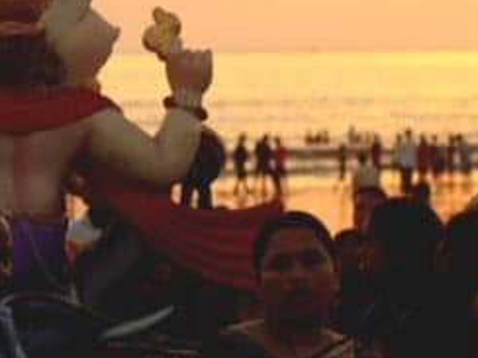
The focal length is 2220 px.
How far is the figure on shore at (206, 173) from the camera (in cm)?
938.3
